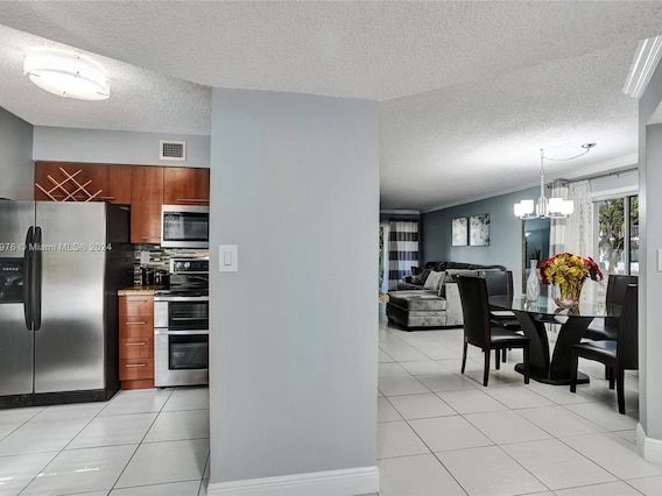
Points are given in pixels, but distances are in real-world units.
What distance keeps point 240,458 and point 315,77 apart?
185cm

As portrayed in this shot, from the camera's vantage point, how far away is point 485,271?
5612mm

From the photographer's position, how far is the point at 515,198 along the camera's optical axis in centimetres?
663

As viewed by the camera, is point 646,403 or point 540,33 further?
point 646,403

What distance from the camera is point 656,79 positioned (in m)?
2.02

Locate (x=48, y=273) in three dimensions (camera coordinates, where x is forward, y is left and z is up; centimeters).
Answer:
(305, 222, -20)

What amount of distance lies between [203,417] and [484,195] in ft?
21.2

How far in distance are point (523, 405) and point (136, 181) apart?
13.1 feet

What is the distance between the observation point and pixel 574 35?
145 centimetres

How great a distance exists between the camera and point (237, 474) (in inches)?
73.8

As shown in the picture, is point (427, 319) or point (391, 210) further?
point (391, 210)

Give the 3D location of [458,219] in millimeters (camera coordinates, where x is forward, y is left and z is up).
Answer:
(8464, -2835, 634)

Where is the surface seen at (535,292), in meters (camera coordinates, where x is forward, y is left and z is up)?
(3.98, -2.14, -0.47)

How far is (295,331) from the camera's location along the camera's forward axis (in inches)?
76.0

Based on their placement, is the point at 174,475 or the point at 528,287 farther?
the point at 528,287

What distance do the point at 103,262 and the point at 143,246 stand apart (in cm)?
89

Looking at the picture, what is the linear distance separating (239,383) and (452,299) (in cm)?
481

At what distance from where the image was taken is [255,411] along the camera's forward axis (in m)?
1.90

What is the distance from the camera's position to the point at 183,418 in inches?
112

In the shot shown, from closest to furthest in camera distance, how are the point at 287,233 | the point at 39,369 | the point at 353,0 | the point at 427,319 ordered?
the point at 353,0 < the point at 287,233 < the point at 39,369 < the point at 427,319

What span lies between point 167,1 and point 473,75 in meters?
1.30

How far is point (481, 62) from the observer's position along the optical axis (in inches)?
64.8

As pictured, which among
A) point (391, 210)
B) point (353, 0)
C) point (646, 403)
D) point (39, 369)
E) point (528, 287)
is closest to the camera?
point (353, 0)
